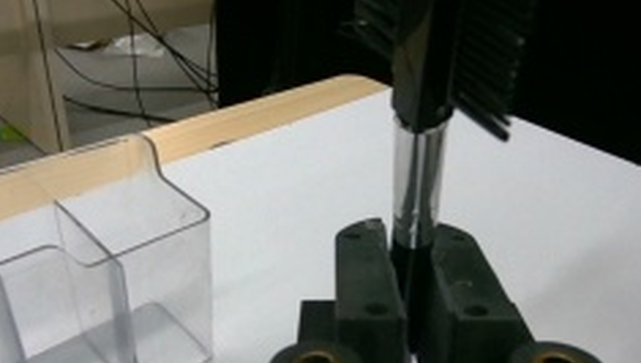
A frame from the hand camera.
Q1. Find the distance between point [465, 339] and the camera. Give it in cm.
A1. around 7.5 centimetres

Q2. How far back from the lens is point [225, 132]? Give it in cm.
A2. around 56.0 centimetres

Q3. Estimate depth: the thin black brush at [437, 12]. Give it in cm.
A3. around 7.8 centimetres

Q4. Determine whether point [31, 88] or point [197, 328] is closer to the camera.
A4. point [197, 328]

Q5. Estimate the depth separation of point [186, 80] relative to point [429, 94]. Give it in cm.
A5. around 222.3 centimetres

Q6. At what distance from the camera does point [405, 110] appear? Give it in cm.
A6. around 8.6 centimetres

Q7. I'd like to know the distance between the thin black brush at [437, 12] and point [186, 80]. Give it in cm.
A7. around 231.6 centimetres

